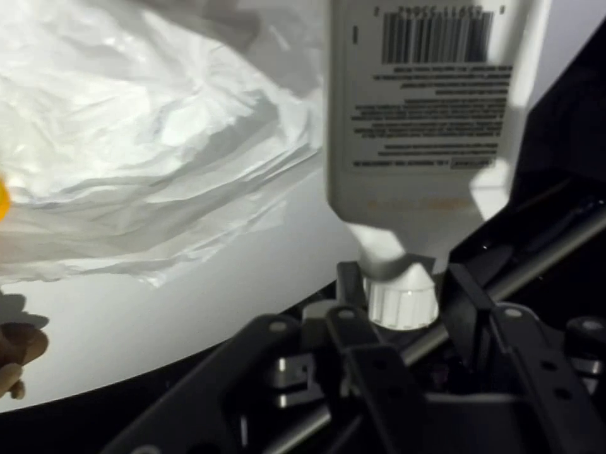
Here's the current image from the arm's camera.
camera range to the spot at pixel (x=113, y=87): 10.8 in
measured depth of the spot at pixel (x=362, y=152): 4.9 in
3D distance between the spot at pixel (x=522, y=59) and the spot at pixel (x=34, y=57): 9.5 in
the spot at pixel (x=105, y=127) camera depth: 11.6 in
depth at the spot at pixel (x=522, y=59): 4.4 in
